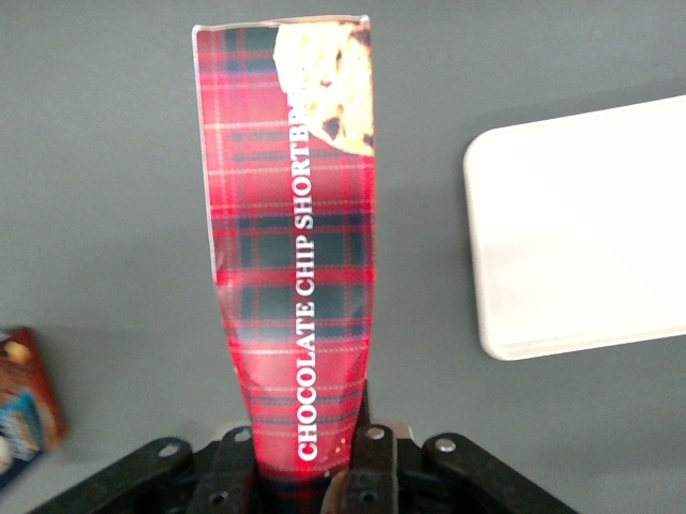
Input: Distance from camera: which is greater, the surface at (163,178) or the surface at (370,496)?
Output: the surface at (163,178)
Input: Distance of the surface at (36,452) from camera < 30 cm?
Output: no
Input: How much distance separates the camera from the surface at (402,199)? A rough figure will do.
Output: 46 cm
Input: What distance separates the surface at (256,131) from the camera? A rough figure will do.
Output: 9 cm
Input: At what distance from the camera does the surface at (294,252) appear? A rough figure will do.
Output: 10 cm
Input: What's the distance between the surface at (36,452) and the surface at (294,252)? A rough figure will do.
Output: 55 cm
